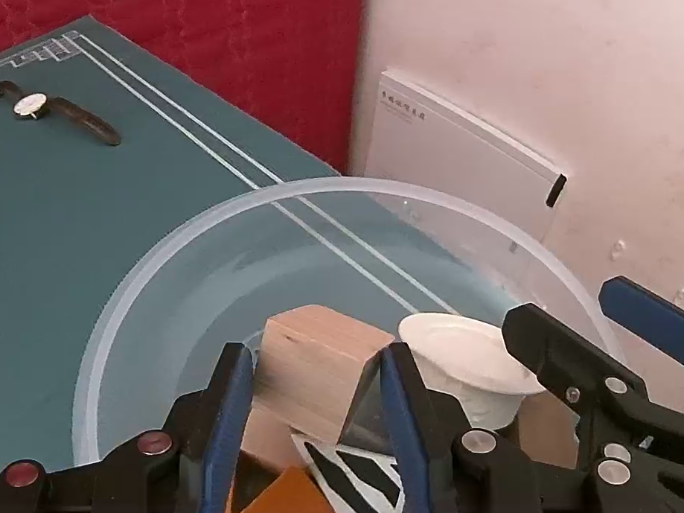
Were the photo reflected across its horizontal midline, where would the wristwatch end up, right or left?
left
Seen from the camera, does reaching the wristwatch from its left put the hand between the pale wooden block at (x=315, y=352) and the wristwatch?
no
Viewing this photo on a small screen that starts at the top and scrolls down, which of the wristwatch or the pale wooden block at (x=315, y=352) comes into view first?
the wristwatch
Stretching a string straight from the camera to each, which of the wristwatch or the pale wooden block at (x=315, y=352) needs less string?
the pale wooden block
